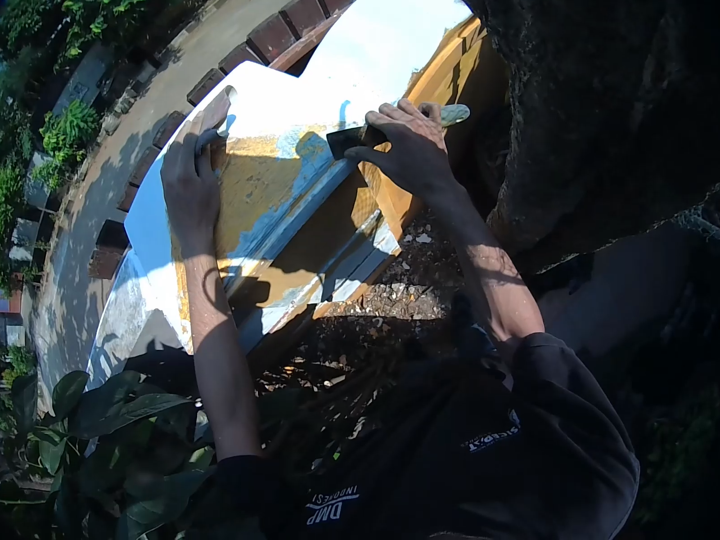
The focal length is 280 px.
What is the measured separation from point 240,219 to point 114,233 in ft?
2.30

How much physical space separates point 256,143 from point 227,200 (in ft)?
0.29

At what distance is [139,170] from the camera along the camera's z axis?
0.51 meters

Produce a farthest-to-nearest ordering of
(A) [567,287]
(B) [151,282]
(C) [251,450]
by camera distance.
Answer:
(A) [567,287] > (B) [151,282] > (C) [251,450]

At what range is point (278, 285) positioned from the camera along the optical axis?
1.987ft

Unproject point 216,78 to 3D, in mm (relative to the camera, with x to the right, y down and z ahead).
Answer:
(-342, -465, 485)

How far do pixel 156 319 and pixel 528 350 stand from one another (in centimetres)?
63.2

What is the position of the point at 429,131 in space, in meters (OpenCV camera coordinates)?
(0.086, -0.165, 0.296)

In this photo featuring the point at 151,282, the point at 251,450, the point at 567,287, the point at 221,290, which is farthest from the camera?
the point at 567,287

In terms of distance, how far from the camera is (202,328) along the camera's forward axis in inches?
11.66

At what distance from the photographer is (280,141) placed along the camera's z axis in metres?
0.34

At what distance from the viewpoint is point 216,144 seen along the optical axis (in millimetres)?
315

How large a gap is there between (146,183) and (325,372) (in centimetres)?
129.3

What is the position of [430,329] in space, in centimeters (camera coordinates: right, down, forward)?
(36.6, 31.0, 139.2)

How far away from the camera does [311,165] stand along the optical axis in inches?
13.82

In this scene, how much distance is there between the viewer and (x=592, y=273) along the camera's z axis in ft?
3.30

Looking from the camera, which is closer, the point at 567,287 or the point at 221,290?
the point at 221,290

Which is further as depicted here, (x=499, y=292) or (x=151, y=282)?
(x=151, y=282)

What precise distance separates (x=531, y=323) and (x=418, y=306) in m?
1.12

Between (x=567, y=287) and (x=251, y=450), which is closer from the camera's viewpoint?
(x=251, y=450)

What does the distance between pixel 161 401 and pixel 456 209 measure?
0.43 meters

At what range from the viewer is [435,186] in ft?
1.00

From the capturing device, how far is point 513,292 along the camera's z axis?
30.4cm
